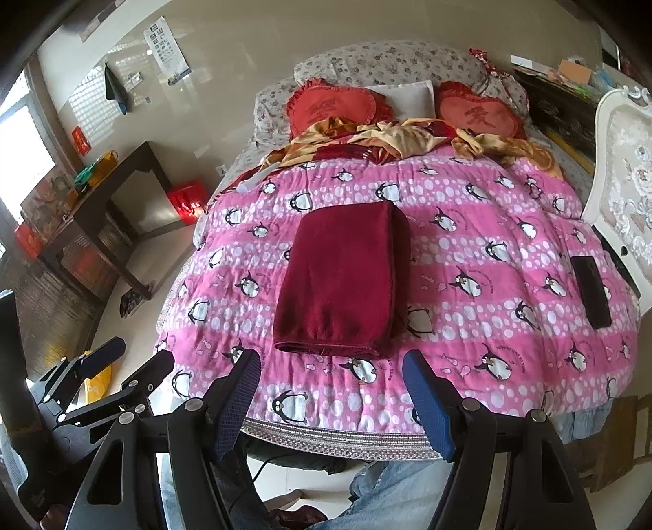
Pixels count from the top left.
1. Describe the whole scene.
A bed with a pink penguin-print cover stands in a bedroom, with pillows at its head and a folded dark red cloth and a dark phone-like object lying on top. A dark table stands to the left near a bright window, and a white ornate chair back is on the right. Black gripper jaws reach in from the bottom of the view.
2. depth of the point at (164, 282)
143.7 cm
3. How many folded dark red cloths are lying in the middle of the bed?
One
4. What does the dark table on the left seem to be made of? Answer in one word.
Wood
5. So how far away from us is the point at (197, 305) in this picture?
43.9 cm
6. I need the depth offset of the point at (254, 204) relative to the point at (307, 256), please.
16.6 cm
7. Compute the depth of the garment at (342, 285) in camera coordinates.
37.6 cm
